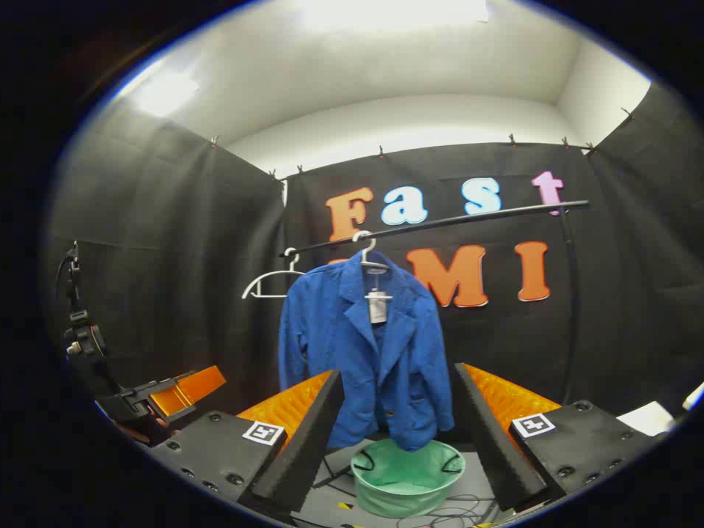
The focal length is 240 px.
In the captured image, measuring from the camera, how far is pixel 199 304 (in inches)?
37.35

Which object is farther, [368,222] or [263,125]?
[263,125]

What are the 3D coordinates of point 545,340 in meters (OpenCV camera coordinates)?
(0.916, 0.428, 0.788)

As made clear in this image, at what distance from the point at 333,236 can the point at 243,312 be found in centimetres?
70.5

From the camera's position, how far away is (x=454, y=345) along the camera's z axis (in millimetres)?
974

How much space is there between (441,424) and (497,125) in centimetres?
230.1

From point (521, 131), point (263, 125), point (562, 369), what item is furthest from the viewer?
point (263, 125)

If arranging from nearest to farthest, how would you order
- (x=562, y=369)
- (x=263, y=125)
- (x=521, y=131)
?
(x=562, y=369) < (x=521, y=131) < (x=263, y=125)

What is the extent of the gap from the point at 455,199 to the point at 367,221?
0.502m

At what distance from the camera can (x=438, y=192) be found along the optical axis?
1.122 metres

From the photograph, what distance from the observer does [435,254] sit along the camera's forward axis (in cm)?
107.9

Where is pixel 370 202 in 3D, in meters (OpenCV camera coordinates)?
(0.098, -0.402, 1.292)

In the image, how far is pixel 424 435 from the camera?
59.0cm

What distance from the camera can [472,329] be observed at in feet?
3.112

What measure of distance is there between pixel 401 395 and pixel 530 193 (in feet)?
3.941

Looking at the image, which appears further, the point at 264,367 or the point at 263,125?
the point at 263,125

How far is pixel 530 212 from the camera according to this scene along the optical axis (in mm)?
389

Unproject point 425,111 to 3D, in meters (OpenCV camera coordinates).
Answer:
(0.575, -1.557, 1.591)

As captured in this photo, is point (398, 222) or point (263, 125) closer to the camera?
point (398, 222)

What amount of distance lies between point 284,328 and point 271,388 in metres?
0.860

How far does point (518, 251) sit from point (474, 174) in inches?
20.74

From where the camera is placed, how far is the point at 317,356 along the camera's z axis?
610 millimetres

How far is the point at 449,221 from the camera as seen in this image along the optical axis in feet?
1.674
